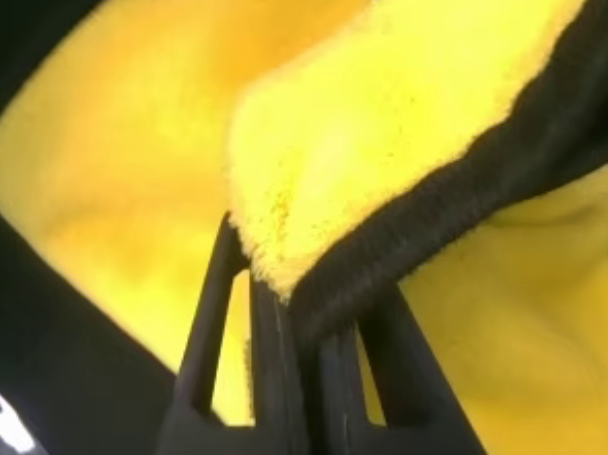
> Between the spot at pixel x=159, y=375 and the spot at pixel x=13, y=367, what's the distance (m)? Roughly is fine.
I get 0.05 meters.
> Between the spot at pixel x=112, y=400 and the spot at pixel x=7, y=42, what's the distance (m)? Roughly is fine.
I get 0.13 meters.
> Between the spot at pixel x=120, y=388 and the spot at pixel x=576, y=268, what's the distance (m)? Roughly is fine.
I get 0.15 meters.
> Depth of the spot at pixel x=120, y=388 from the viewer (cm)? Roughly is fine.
That's 21 centimeters.
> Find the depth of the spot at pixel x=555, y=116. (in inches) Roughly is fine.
About 5 inches from the camera.
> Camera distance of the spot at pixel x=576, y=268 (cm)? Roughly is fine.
Estimated at 23 centimeters.
